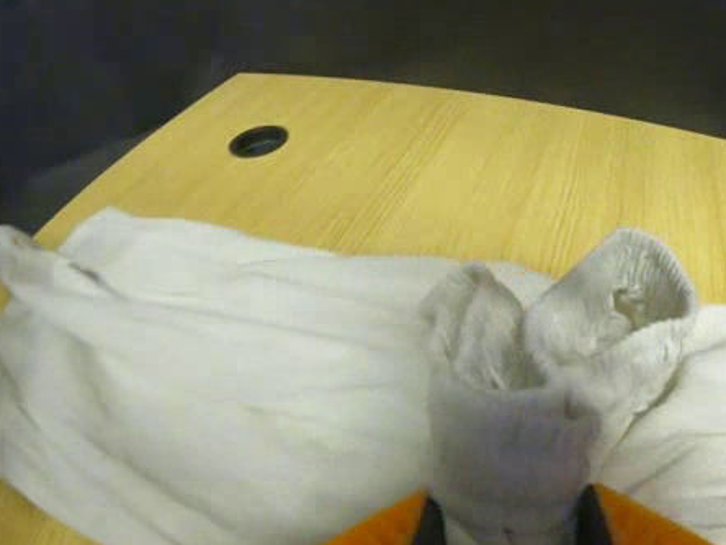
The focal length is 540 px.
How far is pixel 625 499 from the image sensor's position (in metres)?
0.12

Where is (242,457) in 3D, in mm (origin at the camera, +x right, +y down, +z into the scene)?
(-55, 88, 210)

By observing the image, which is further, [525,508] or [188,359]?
[188,359]

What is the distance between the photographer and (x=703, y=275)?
0.837ft

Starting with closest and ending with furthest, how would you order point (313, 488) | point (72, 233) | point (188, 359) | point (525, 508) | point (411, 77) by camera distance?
point (525, 508) → point (313, 488) → point (188, 359) → point (72, 233) → point (411, 77)

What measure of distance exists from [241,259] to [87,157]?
0.69 m

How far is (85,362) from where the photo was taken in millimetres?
256

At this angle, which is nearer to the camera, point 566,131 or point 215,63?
point 566,131

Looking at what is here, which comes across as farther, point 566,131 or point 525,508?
point 566,131

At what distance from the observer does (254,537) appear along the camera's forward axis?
0.18 meters

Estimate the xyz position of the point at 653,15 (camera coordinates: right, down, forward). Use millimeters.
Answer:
(196, -216, 294)

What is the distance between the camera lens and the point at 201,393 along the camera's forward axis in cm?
23.7

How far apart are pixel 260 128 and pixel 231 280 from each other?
0.21 metres

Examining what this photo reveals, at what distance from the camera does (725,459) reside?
154 mm

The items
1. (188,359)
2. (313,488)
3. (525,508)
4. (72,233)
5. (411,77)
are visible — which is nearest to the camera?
(525,508)

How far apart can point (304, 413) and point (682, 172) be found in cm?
31.8

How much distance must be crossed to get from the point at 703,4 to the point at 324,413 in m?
0.38

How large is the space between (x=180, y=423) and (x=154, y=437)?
0.02 meters

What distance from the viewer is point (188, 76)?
0.58m

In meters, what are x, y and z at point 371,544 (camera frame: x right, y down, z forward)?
(-0.002, 0.075, 0.114)

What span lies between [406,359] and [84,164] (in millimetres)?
820

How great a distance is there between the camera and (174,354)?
25.7 cm

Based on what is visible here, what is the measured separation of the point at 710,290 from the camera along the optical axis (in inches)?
9.71
